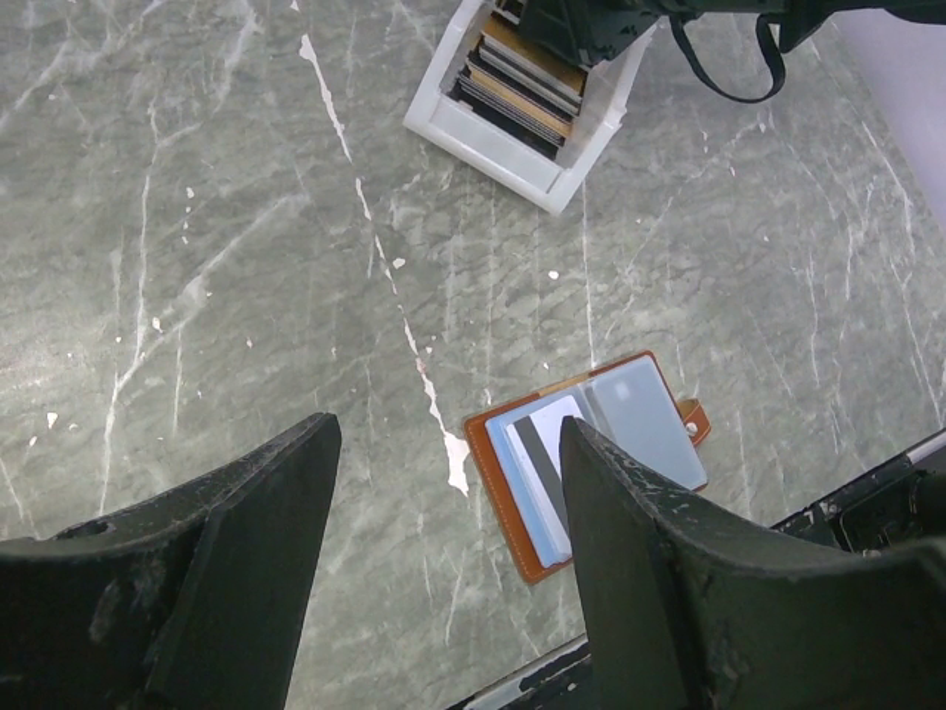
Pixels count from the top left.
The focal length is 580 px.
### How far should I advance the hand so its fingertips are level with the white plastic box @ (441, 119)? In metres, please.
0.282 m.

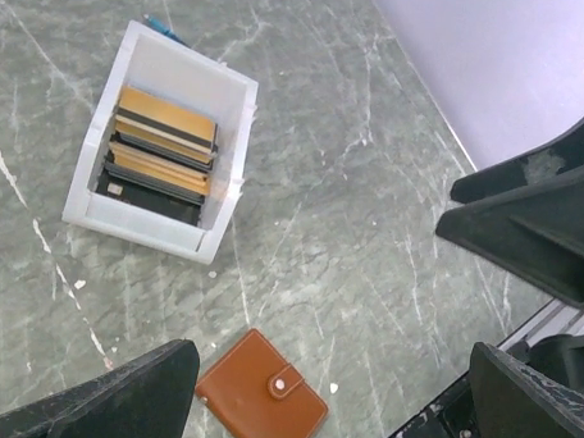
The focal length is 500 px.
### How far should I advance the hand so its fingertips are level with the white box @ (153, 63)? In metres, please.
0.369 m.

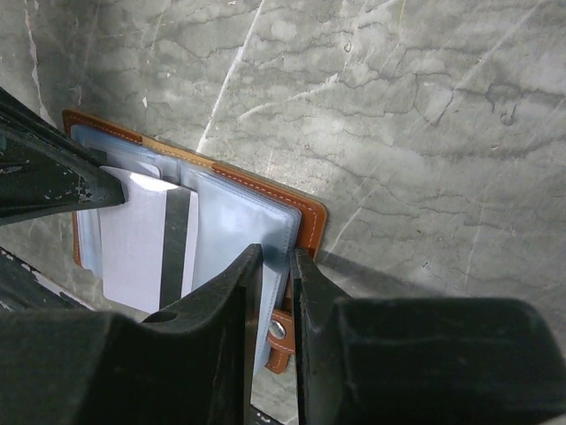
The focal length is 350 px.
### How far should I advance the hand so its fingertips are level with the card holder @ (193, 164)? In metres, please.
0.040 m.

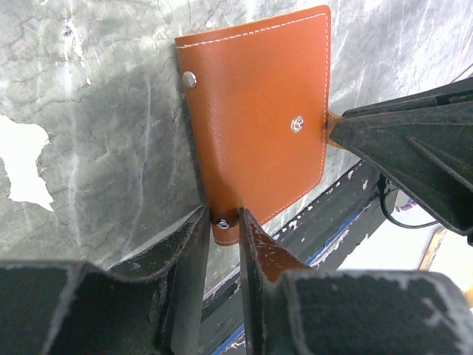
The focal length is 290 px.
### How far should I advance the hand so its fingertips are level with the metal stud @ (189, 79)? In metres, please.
0.025 m.

